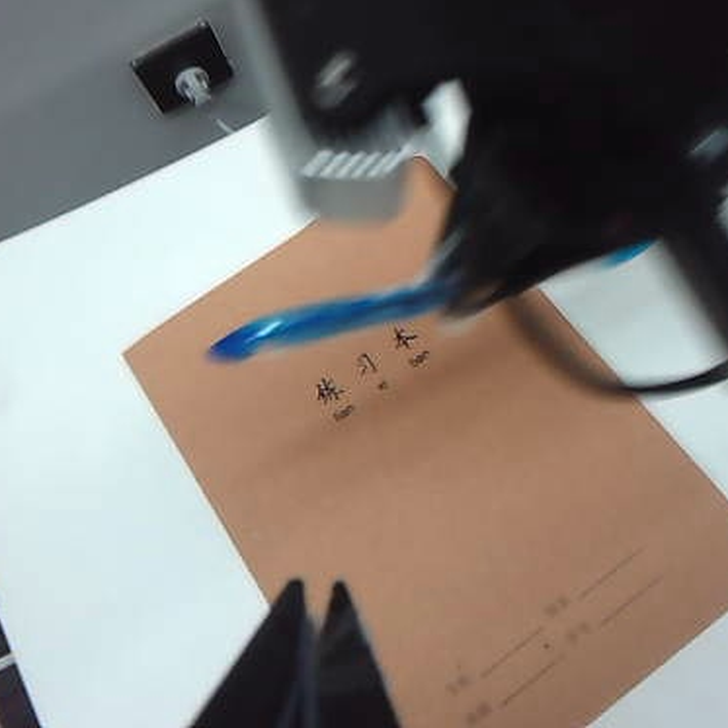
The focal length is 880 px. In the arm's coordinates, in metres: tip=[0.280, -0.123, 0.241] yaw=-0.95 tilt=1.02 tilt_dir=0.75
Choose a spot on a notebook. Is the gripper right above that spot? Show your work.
Notebook: at (500, 533)
Spot straight below the gripper: (523, 716)
Gap right in the image ≈ -0.006 m
Gap up in the image ≈ 0.067 m
Image right, in the arm's axes = (cos(yaw), sin(yaw)) = (cos(-0.95), sin(-0.95)) = (0.582, -0.813)
Image up, in the arm's axes = (-sin(yaw), cos(yaw)) = (0.813, 0.582)
Move = gap right × image right + gap up × image up = -0.006 × (0.582, -0.813) + 0.067 × (0.813, 0.582) = (0.051, 0.044) m
Goal = tip + move = (0.280, -0.123) + (0.051, 0.044) = (0.331, -0.079) m
Length of the move = √(0.051² + 0.044²) = 0.067 m
Lined up (within 0.02 m)? 0.067 ≥ 0.02, so no
